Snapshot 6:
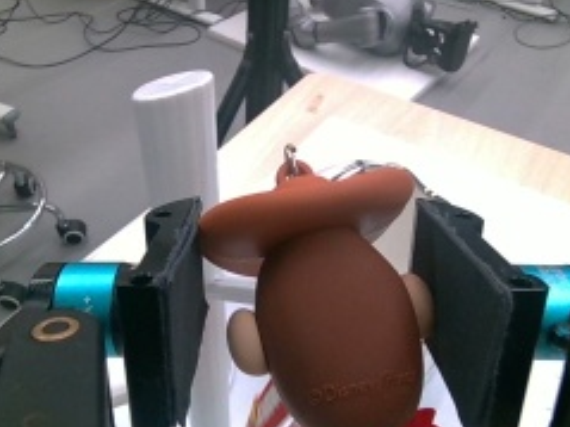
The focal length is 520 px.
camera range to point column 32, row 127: 1.544 m
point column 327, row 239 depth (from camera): 0.094 m
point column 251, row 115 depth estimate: 1.486 m
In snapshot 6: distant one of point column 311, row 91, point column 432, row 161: Point column 311, row 91
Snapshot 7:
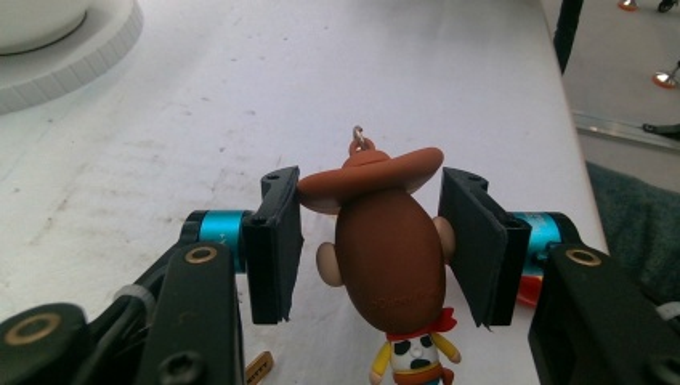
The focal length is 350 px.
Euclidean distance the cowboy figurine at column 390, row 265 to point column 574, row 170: 0.161 m
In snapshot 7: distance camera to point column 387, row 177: 0.091 m
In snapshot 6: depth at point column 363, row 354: 0.084 m
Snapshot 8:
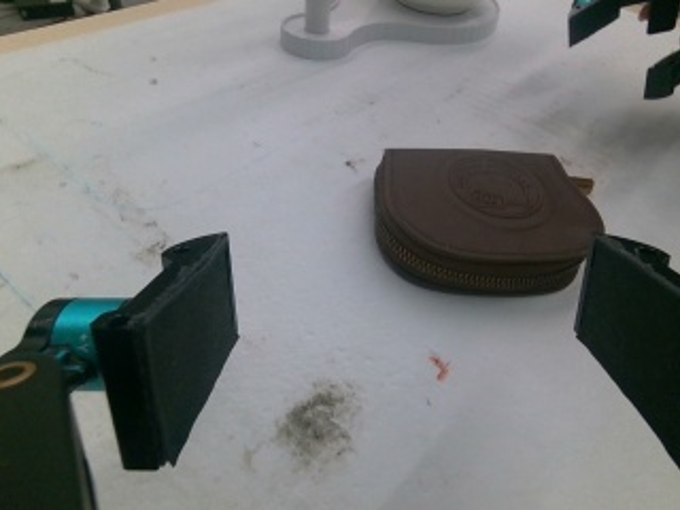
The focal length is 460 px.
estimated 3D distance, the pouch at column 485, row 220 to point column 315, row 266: 0.080 m
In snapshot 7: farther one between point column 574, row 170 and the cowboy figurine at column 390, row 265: Point column 574, row 170
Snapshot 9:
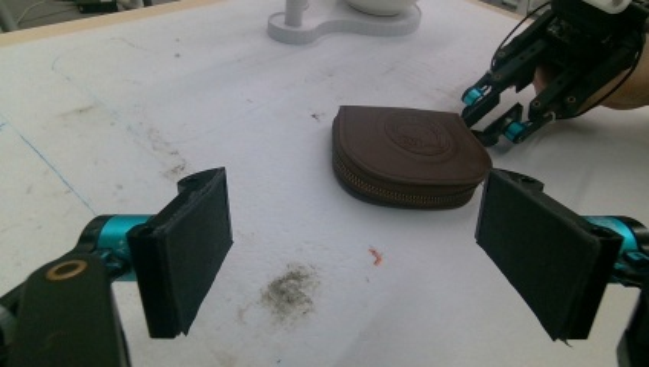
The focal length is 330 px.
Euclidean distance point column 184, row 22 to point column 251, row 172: 0.256 m
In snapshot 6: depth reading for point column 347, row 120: 0.614 m
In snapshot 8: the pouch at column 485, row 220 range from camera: 0.206 m
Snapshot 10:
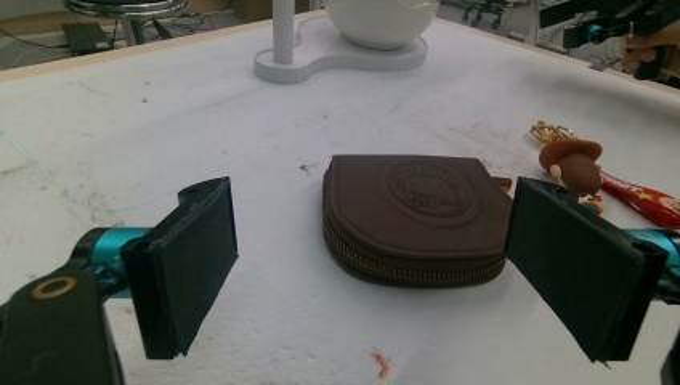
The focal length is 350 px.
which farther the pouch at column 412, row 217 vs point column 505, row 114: Point column 505, row 114
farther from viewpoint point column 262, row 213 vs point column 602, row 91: Point column 602, row 91
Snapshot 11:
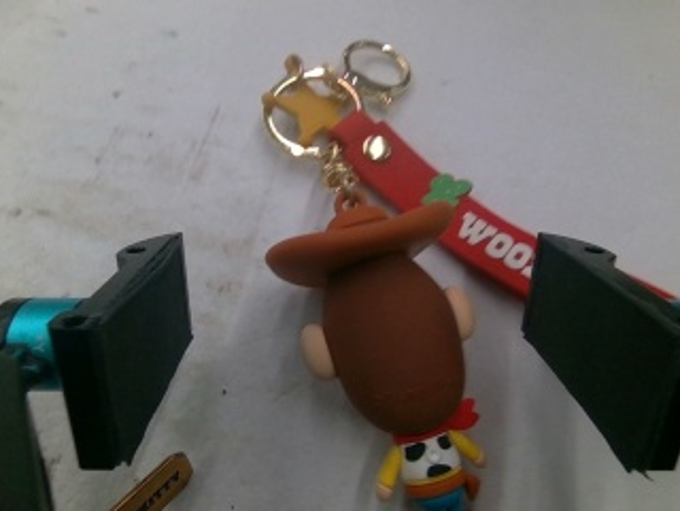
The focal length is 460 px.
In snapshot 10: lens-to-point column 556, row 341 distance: 0.160 m
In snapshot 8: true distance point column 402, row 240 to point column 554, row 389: 0.086 m
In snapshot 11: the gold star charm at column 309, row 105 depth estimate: 0.131 m
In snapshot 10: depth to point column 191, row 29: 2.185 m
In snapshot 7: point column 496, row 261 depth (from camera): 0.076 m
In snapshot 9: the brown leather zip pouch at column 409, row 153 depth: 0.216 m
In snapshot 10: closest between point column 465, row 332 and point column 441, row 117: Point column 465, row 332
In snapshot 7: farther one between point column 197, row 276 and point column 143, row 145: Point column 143, row 145
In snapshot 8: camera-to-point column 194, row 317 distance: 0.083 m
